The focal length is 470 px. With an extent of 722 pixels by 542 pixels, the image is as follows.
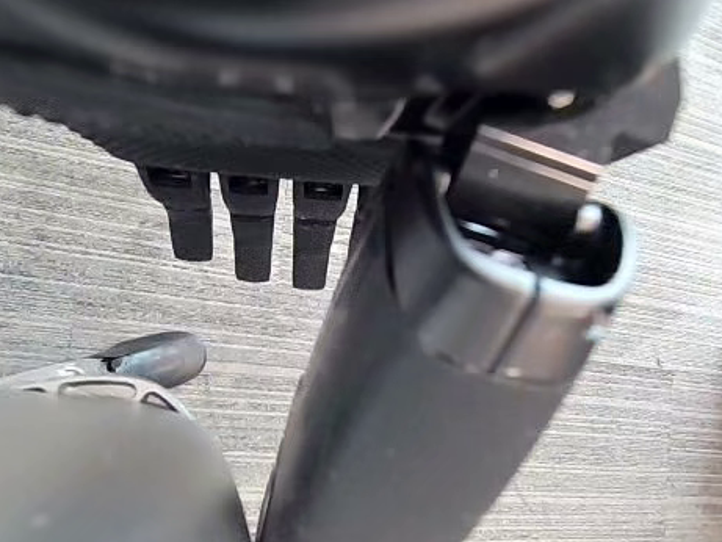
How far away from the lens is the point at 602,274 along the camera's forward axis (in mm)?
57

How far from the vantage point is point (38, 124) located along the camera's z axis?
576mm

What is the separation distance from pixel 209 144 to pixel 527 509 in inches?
34.07

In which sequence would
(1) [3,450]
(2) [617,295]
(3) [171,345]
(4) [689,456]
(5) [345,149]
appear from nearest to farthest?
1. (2) [617,295]
2. (5) [345,149]
3. (1) [3,450]
4. (3) [171,345]
5. (4) [689,456]

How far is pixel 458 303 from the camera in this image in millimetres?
54

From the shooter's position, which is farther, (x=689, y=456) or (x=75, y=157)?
(x=689, y=456)

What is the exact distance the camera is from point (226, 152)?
0.083 meters

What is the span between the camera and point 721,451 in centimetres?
93.0

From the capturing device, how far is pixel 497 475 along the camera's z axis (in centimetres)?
7.0

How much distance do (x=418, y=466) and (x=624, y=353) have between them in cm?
94.1

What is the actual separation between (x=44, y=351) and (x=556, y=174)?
0.655 metres

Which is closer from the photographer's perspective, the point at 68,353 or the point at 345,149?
the point at 345,149

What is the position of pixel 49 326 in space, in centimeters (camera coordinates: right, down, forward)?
(-38.1, 6.8, 56.0)

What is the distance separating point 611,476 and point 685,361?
0.267m

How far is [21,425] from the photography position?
0.132m

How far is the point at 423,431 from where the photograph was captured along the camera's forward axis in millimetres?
64

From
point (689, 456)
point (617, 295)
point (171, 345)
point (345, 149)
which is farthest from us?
point (689, 456)

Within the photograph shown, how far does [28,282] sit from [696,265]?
112.0cm

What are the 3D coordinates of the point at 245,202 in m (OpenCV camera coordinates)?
(-0.031, -0.018, 0.128)

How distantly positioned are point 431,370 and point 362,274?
0.62 inches

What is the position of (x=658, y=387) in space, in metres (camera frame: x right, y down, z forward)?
(0.539, 0.213, 0.895)

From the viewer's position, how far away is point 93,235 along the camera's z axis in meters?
0.585

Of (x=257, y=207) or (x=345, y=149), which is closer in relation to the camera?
(x=345, y=149)
